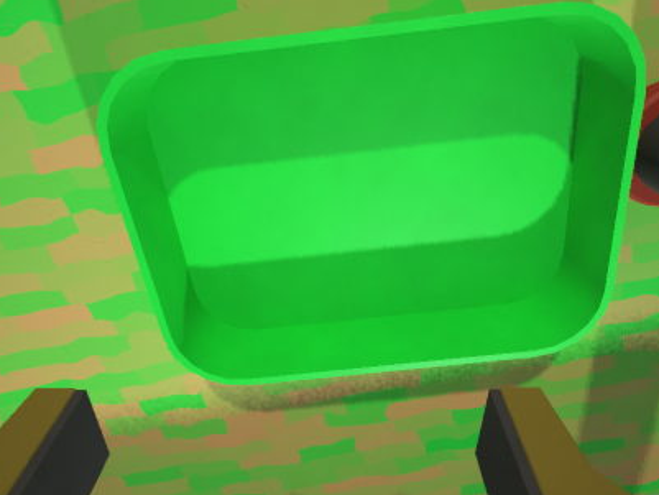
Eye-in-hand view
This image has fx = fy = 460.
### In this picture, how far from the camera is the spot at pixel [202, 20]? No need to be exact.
298 mm

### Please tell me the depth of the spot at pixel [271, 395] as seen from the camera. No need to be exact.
440 mm

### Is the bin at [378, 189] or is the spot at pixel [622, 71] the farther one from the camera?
The bin at [378, 189]

